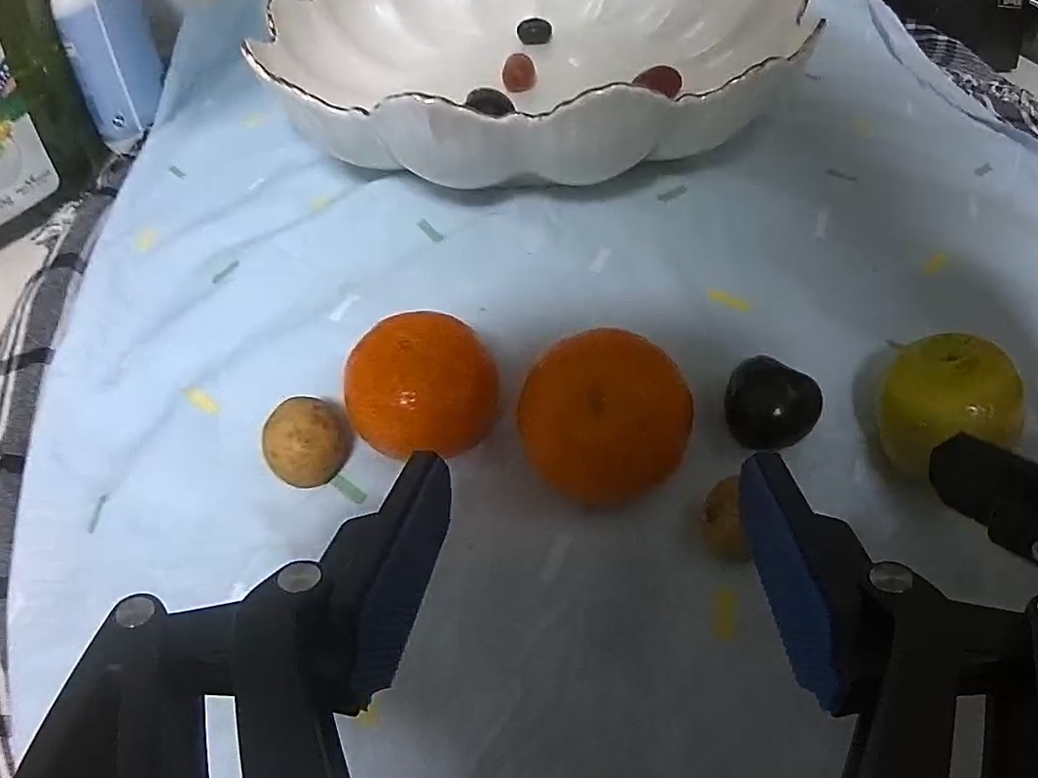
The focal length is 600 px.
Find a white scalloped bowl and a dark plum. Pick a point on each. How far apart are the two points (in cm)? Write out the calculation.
White scalloped bowl: at (368, 18), depth ≈ 32.0 cm
Dark plum: at (772, 407), depth ≈ 16.3 cm
Difference in the image plane ≈ 28.1 cm
Depth difference = 32.0 − 16.3 = 15.7 cm
Straight-line distance = √(difference in the image plane² + depth difference²) = √(28.1² + 15.7²) = 32.2 cm
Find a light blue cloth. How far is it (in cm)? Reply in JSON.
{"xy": [602, 251], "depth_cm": 22.8}
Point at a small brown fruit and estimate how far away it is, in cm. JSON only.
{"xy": [307, 441], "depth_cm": 15.3}
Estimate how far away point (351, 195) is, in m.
0.248
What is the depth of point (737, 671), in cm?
12.8
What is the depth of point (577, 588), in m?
0.145
